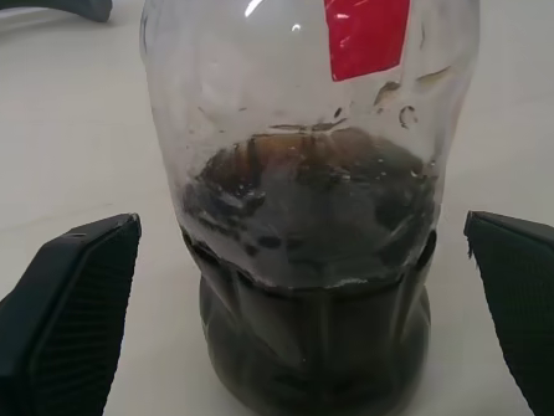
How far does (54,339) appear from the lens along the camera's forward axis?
6.2 cm

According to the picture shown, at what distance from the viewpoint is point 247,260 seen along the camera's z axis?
99 millimetres

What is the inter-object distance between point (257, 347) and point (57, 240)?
0.192 ft

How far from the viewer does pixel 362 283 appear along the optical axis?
0.332 feet

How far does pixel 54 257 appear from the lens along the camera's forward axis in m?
0.073

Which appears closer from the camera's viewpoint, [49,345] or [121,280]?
[49,345]

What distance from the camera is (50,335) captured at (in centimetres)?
6.1

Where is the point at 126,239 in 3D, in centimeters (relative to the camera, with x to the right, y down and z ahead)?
(-2.9, 0.6, 9.2)

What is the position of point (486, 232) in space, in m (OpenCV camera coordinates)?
(0.040, 0.005, 0.096)

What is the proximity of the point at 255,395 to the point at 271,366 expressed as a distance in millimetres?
11

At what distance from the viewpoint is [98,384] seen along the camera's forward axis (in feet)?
0.246

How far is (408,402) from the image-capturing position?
0.138 m

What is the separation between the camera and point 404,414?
14.0 cm

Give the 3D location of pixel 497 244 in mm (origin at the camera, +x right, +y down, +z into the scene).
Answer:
(41, 7, 92)

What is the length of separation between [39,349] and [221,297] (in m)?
0.058

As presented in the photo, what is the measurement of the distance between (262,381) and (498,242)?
6.6cm

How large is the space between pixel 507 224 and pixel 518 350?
22 millimetres

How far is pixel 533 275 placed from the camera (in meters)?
0.081

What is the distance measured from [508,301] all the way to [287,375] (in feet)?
0.182
